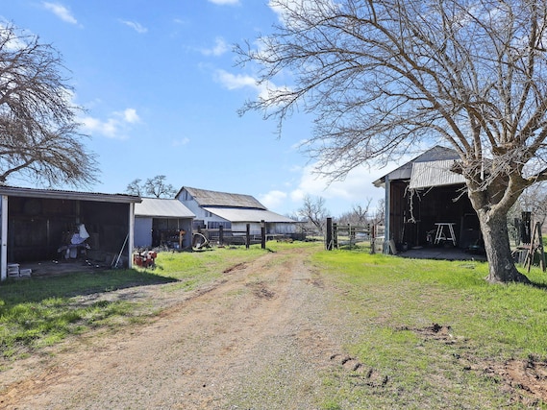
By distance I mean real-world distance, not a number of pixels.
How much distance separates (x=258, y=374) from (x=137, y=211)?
18910mm

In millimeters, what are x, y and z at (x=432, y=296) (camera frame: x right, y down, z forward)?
(3458, 1998, 7737)

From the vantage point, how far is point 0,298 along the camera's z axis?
23.0ft

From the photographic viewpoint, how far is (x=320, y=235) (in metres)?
38.0

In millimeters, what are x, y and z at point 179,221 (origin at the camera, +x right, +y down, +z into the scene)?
(-6416, 1113, 23412)

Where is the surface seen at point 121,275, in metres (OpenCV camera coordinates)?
(-4.50, 2.08, 10.14)

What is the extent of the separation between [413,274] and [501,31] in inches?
262

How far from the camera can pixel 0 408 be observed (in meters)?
3.05

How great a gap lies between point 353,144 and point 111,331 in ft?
17.9

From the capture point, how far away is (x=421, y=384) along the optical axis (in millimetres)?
3596

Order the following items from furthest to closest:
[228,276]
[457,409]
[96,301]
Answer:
[228,276]
[96,301]
[457,409]

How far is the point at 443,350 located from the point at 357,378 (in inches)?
61.5

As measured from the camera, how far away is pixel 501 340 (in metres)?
4.98

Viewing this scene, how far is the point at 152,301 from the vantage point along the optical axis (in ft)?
23.5

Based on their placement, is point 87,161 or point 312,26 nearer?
point 312,26

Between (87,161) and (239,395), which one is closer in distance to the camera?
(239,395)

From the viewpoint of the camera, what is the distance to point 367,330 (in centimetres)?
527

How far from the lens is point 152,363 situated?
4.02 metres

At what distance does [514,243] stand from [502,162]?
40.2 feet

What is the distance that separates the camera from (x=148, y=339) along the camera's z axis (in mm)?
4839

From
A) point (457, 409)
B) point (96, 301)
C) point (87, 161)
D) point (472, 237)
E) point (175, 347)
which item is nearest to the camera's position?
point (457, 409)

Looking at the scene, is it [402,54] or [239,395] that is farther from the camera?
[402,54]

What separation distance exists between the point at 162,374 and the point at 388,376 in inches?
95.2
